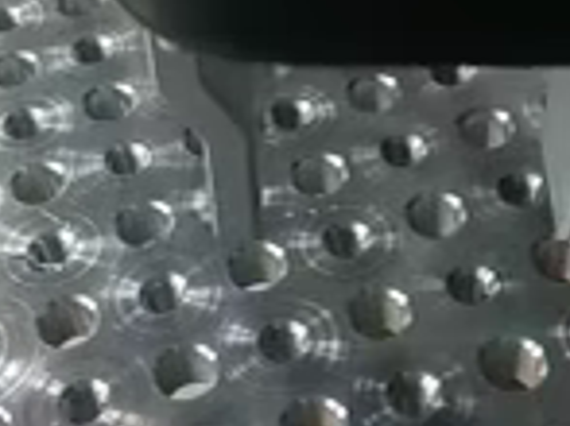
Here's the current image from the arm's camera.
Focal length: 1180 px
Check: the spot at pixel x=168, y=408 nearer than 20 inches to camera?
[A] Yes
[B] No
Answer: [A]
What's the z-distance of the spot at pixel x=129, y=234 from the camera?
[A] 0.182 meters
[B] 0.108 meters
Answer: [A]
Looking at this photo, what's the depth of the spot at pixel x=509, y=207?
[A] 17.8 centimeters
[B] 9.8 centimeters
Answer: [A]
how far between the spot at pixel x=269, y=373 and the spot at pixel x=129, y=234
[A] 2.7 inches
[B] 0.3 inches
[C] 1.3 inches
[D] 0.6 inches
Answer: [C]
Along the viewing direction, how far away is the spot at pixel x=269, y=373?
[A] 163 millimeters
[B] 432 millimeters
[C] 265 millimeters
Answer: [A]
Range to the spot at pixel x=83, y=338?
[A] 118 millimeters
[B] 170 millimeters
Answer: [B]
